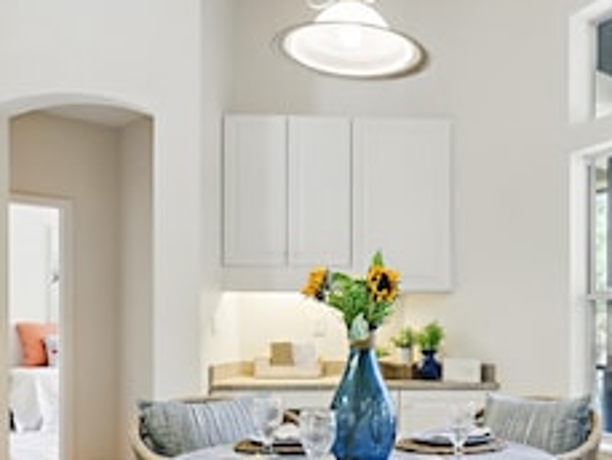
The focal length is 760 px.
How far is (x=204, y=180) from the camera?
452cm

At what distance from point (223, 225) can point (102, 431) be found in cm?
245

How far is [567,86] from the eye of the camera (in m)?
3.91

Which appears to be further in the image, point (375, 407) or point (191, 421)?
point (191, 421)

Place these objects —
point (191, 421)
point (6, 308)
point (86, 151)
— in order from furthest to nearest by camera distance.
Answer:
point (86, 151) > point (6, 308) > point (191, 421)

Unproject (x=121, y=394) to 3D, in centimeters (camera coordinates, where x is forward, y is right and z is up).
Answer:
(643, -139, -133)

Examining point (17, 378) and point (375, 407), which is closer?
point (375, 407)

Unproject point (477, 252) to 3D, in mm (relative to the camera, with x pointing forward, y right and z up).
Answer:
(4465, 1024, -133)

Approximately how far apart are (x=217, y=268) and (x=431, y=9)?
212cm

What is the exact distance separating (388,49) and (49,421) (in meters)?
6.98

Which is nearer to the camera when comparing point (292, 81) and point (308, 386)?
point (308, 386)

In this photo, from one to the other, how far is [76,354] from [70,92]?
2407 millimetres

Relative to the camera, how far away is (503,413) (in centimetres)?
289

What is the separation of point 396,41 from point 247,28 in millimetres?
2865

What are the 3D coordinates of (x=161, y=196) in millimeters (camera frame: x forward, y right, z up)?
(4516, -731, 155)

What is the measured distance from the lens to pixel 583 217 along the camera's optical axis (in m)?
3.86

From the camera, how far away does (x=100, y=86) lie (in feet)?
15.1

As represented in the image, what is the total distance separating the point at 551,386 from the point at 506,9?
2211mm

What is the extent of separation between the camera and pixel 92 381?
250 inches

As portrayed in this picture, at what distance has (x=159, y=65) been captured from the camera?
458 centimetres

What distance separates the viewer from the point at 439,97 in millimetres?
4857

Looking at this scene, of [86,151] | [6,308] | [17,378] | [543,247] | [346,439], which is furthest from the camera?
[17,378]

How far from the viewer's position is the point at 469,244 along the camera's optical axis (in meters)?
4.52
